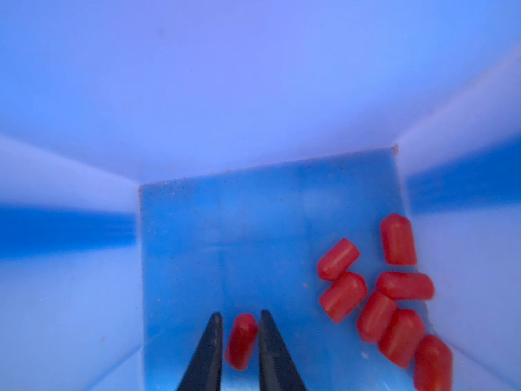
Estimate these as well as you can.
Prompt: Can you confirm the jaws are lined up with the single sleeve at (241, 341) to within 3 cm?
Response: yep

